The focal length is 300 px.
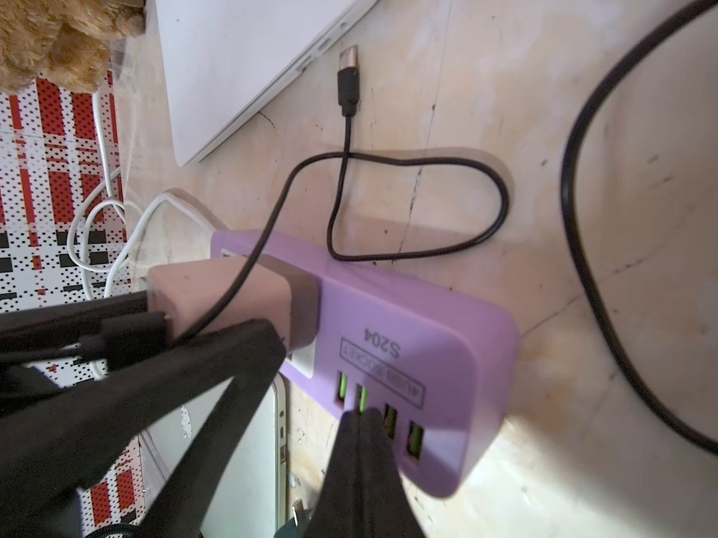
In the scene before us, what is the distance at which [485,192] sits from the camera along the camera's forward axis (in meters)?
0.10

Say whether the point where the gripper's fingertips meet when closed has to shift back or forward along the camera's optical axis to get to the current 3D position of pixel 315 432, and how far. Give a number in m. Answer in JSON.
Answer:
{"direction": "forward", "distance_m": 0.080}

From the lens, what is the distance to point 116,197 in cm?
46.9

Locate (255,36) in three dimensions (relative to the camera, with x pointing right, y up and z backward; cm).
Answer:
(-5.2, 11.0, -15.1)

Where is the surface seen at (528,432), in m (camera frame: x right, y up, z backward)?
(0.055, -0.049, -0.098)

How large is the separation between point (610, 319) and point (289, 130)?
0.513 ft

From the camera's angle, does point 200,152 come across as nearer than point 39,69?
Yes

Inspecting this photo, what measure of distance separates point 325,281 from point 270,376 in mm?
35

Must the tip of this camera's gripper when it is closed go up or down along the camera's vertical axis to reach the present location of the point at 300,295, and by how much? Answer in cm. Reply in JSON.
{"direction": "up", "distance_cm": 4.1}

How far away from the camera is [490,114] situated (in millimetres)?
94

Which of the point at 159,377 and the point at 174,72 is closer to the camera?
the point at 159,377

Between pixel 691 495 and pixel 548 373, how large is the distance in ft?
0.12

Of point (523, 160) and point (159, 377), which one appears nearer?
point (159, 377)

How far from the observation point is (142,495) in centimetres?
57.2

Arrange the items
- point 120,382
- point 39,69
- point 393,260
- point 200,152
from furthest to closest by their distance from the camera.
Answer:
point 39,69 → point 200,152 → point 393,260 → point 120,382

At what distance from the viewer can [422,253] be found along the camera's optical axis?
0.11 m

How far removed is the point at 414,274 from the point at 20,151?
1.892ft

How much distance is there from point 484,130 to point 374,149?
0.149 ft

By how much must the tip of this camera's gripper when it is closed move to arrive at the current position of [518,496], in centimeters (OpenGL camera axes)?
(5.3, -2.2, -0.6)

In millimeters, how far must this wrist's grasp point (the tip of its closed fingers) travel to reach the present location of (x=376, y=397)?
13

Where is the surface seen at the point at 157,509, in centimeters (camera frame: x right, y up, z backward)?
(-5.1, -5.7, -7.7)

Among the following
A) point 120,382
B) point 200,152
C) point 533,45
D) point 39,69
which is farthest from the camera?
point 39,69

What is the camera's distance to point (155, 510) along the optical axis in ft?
0.25

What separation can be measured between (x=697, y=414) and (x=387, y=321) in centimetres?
7.5

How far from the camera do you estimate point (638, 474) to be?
0.08 m

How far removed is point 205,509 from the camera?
0.262ft

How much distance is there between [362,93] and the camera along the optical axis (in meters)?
0.13
